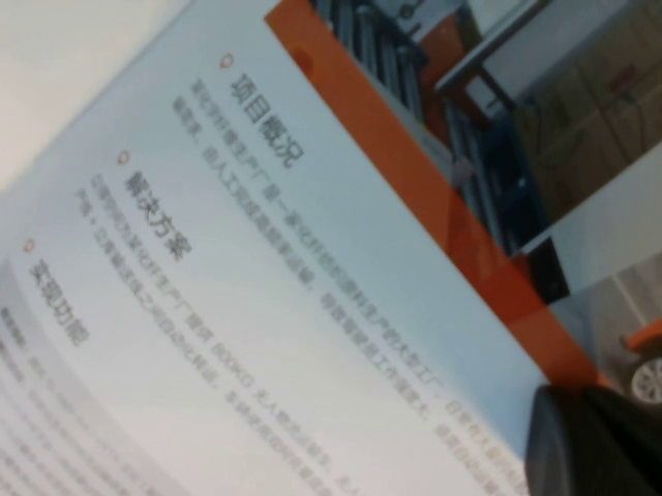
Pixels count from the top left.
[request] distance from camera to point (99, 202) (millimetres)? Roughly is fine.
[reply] ~133mm
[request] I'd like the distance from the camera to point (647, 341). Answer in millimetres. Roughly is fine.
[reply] ~118mm
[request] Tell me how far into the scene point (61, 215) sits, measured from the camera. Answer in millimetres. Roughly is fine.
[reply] ~136mm
